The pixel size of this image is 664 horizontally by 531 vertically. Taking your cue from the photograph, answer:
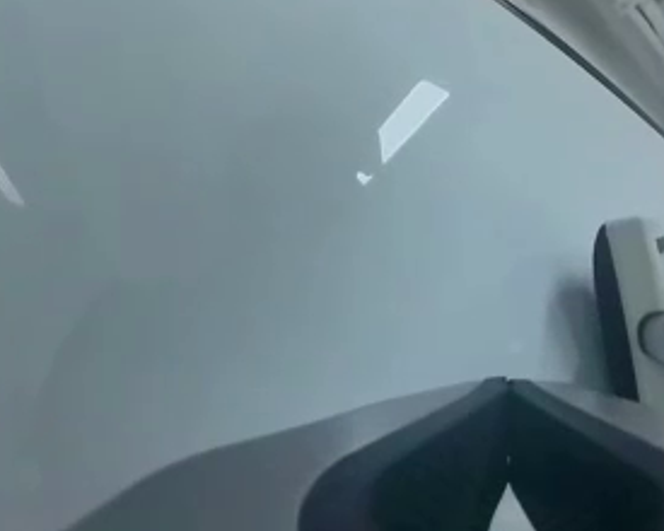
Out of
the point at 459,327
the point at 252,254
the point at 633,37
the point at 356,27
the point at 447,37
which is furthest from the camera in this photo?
the point at 633,37

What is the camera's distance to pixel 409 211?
0.16 meters

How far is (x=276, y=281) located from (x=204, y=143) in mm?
55

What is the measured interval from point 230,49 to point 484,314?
0.16 m

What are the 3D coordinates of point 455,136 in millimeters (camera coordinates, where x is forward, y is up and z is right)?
(185, 71, 63)

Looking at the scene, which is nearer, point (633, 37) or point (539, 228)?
point (539, 228)

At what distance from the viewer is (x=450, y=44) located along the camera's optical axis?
20.9cm

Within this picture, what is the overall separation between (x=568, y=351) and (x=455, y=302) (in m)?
0.08

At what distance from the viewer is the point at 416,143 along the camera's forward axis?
0.17 meters

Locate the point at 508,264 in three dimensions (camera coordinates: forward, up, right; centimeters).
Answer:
(17.2, -0.1, 8.7)

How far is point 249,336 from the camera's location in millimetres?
124

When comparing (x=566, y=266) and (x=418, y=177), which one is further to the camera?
(x=566, y=266)

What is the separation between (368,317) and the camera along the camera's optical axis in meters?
0.14

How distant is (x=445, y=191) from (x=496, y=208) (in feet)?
0.11

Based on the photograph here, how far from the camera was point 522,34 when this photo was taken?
0.26 metres

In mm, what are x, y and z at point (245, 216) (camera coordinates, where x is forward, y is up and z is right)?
(134, 16, -30)

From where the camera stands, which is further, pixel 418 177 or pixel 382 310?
pixel 418 177

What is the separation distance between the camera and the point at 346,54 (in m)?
0.17

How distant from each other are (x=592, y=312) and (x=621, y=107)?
0.33 metres

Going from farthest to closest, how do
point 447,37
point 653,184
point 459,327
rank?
1. point 653,184
2. point 447,37
3. point 459,327

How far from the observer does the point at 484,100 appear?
20.5 cm

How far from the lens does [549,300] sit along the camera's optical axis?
176 millimetres

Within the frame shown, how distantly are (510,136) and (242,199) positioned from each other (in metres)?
0.17
